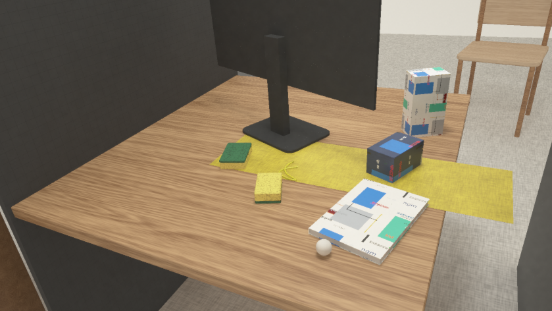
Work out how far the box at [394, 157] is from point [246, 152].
14.4 inches

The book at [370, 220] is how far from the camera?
31.4 inches

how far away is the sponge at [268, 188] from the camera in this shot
35.4 inches

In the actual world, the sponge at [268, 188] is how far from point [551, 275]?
29.7 inches

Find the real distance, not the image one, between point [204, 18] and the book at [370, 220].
40.5 inches

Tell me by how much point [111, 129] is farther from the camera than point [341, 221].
15.0 inches

